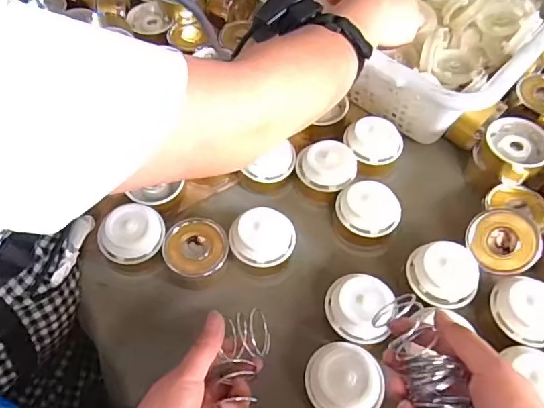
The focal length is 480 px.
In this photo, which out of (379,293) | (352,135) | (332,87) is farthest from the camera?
(352,135)

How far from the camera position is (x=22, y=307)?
1.466ft

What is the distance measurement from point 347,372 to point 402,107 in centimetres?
31.0

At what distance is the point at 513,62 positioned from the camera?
1.722 ft

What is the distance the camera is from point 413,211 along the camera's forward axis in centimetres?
56.4

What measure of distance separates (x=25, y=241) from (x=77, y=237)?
0.174 feet

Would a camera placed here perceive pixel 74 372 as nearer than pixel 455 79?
Yes

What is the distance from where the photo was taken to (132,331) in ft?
1.565

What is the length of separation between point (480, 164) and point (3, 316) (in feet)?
1.737

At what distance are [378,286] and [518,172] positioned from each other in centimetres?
21.5

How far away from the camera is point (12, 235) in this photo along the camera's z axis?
443 millimetres

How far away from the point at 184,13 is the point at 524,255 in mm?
528

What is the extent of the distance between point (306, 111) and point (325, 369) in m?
0.217

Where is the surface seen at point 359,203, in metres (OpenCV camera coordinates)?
(0.092, 0.000, 0.515)

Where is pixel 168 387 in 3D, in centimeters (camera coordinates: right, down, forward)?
(-7.6, 13.4, 35.1)

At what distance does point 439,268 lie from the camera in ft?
1.572

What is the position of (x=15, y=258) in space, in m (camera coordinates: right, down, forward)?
(-0.241, 0.051, 0.445)

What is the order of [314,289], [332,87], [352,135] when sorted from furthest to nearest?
1. [352,135]
2. [314,289]
3. [332,87]

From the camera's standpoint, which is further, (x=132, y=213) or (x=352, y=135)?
(x=352, y=135)

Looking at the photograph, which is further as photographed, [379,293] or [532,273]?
[532,273]

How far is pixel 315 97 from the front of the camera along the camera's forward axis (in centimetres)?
38.7

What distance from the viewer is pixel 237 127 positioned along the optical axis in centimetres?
32.1

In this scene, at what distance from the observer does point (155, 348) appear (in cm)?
47.3
